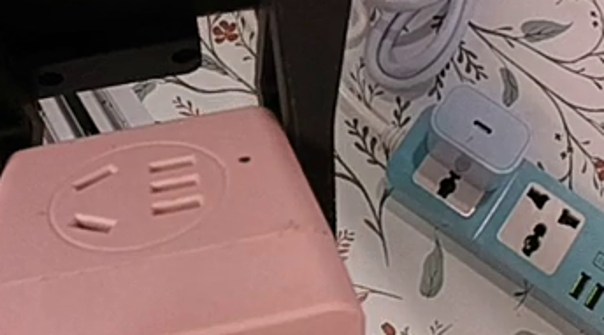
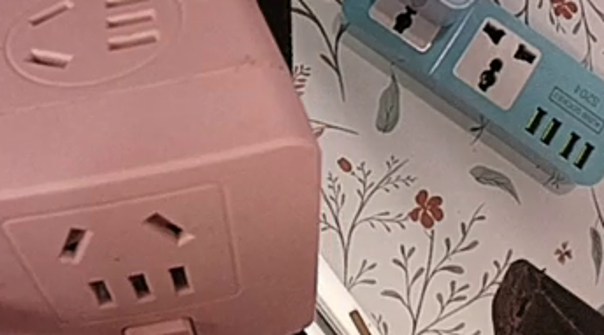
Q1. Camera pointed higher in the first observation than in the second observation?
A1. Yes

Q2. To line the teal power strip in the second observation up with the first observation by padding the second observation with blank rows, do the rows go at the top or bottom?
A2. Top

